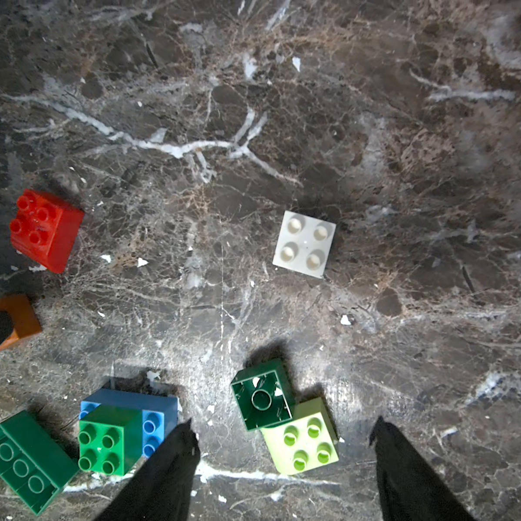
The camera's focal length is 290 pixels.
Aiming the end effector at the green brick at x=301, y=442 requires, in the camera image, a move down.
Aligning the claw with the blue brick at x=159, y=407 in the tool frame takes 8.7cm left and 8.6cm down.
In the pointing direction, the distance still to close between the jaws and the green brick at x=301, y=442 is 5.8cm.
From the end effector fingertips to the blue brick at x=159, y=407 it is 14.6cm.
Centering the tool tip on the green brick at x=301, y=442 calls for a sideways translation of 1.2cm right.
